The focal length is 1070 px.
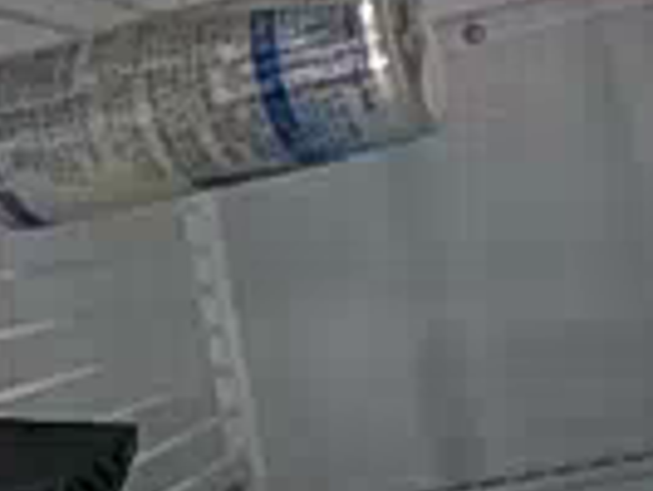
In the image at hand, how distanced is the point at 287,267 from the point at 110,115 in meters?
0.192

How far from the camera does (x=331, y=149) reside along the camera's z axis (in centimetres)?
29.6

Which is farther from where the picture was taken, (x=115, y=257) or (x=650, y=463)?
(x=115, y=257)

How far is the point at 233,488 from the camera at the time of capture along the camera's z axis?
0.460 meters

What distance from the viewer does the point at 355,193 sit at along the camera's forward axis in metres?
0.472

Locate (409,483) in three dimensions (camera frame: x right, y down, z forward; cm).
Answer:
(3.7, 10.1, 47.1)

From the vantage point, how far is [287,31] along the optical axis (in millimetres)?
283

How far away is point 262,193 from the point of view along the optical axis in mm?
485

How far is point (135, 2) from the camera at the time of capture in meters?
0.474

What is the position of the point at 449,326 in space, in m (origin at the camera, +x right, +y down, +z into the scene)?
(0.054, 0.034, 0.463)

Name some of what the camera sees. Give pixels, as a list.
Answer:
- blue band (292, 85)

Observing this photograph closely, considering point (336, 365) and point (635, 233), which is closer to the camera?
point (635, 233)

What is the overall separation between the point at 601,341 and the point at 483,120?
106 millimetres

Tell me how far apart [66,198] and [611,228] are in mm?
226

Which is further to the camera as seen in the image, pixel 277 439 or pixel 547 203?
pixel 277 439

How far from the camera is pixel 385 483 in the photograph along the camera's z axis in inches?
18.67

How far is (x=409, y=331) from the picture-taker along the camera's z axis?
46.8 centimetres

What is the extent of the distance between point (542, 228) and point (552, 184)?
1.9cm
